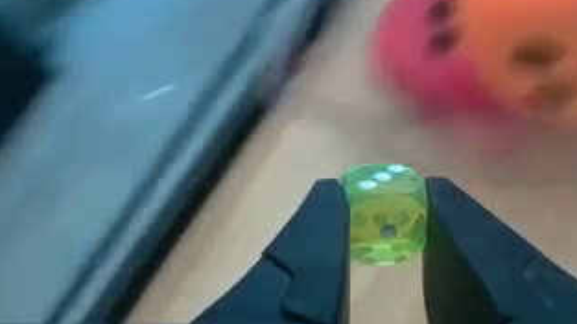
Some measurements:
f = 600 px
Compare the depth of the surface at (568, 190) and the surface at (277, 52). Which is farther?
the surface at (277, 52)

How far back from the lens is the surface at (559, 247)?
about 307 millimetres

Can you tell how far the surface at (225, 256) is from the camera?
about 430 millimetres

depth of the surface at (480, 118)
about 327 millimetres

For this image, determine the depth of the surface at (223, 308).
about 63 millimetres

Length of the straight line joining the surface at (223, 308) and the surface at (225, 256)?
about 372 millimetres

